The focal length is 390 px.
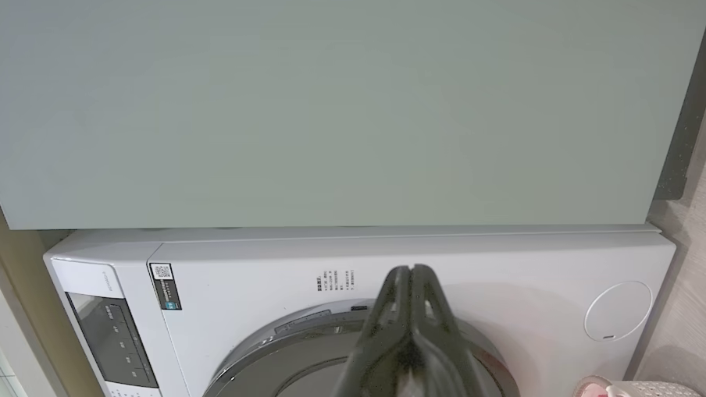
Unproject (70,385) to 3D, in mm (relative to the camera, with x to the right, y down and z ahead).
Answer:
(-386, 257, 541)

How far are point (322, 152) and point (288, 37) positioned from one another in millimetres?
121

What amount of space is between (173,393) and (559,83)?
67.4 centimetres

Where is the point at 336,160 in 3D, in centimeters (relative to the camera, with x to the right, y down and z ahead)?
(-1.7, -4.4, 46.8)

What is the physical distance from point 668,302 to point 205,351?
71.7 cm

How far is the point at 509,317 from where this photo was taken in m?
0.53

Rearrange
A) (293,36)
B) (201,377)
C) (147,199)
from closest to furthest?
(293,36)
(147,199)
(201,377)

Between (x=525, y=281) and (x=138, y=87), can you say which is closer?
(x=138, y=87)

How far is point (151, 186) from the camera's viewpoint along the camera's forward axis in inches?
18.83

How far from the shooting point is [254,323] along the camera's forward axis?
1.723ft

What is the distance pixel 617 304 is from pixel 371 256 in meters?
0.40

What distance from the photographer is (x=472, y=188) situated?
0.48 m

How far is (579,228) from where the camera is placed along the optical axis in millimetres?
513

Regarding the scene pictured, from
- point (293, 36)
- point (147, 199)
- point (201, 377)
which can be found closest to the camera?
point (293, 36)

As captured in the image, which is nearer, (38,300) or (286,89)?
(286,89)

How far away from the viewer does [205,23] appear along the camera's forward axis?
426 mm

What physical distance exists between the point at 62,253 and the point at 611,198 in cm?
71.3

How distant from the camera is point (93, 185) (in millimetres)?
476

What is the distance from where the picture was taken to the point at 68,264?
0.51m

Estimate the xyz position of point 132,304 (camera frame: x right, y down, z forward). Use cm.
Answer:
(-28.3, 13.9, 52.0)

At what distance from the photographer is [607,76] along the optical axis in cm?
43.4

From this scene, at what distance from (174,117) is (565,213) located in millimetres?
490
